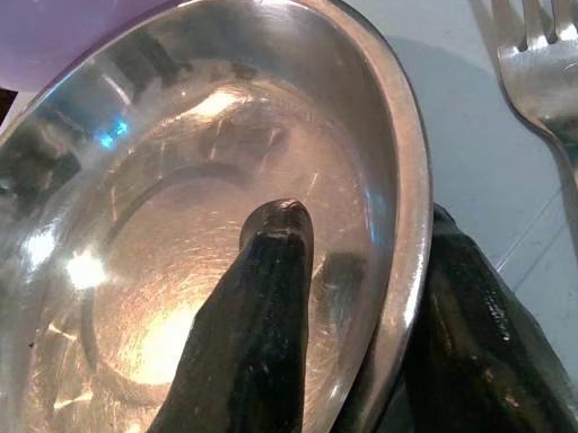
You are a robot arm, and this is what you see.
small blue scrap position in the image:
no small blue scrap in view
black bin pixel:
can't see any black bin
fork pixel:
(569, 123)
